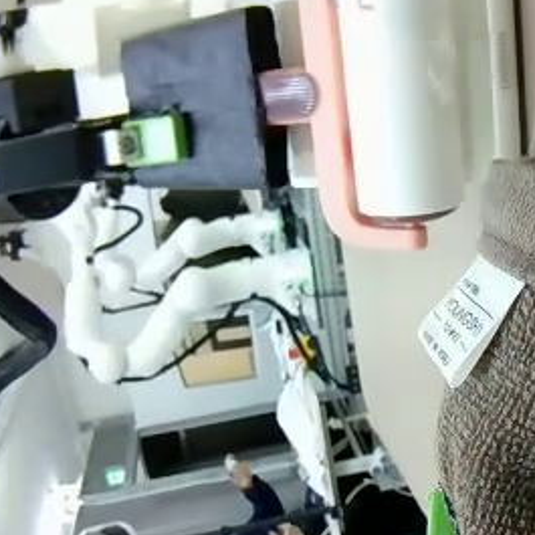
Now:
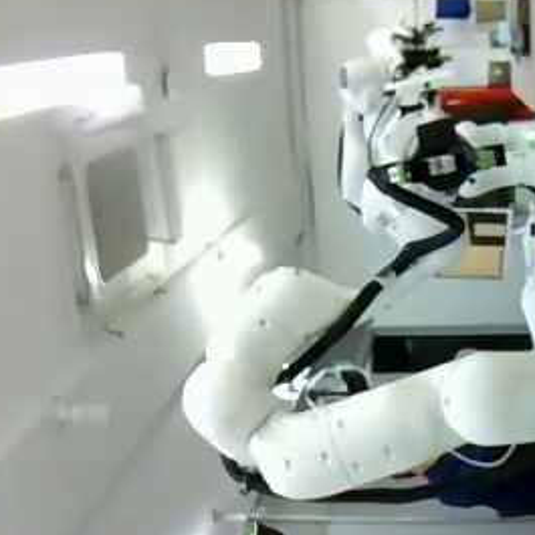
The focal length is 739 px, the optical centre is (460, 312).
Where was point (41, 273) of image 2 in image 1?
out of view
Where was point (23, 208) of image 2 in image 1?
out of view
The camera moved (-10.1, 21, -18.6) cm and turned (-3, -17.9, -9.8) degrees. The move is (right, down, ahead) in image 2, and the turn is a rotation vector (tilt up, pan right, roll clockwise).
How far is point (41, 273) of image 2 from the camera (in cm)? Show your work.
Match in image 1: out of view, so can't triangulate
Depth by eye ≈ 231.8 cm
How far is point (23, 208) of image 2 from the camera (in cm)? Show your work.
Match in image 1: out of view, so can't triangulate
Depth by eye ≈ 220.4 cm
